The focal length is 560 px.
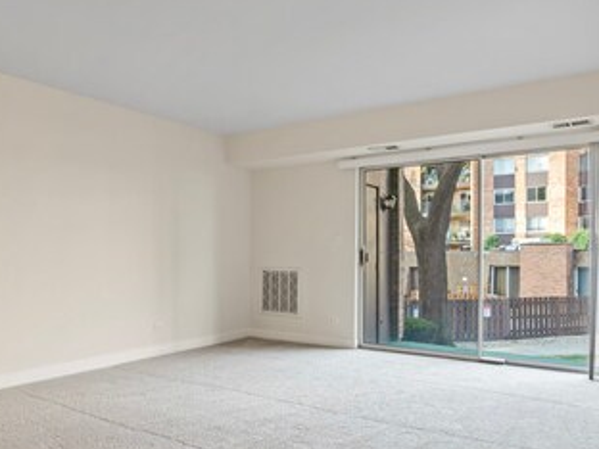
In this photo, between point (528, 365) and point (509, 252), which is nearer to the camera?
point (528, 365)

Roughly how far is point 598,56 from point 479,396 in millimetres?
2669

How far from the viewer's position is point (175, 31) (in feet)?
12.4

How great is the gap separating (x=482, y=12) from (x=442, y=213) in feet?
12.3

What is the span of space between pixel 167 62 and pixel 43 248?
6.28 feet

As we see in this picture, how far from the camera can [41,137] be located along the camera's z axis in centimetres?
468

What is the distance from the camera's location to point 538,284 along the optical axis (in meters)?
7.31

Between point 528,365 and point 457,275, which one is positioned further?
point 457,275

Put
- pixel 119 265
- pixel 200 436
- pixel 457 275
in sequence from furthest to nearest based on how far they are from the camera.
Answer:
pixel 457 275, pixel 119 265, pixel 200 436

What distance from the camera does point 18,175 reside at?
4.45 meters

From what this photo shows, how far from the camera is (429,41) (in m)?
4.17

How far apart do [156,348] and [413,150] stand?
3.45 meters

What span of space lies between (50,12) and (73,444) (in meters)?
2.61

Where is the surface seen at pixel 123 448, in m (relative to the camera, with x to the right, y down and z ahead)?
(-1.01, 1.28, 3.02)

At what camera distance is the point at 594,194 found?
535 centimetres

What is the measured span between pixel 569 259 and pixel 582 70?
2.88 m

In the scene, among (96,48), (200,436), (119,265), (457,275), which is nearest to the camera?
(200,436)

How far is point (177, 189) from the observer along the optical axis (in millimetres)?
6155

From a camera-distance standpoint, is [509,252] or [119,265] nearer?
[119,265]

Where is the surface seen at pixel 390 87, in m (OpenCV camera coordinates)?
(0.74, -1.18, 5.22)

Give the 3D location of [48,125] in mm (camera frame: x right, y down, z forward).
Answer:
(-2226, -877, 4746)

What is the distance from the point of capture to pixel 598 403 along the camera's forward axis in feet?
14.5

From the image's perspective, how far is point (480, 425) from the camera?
3.79m
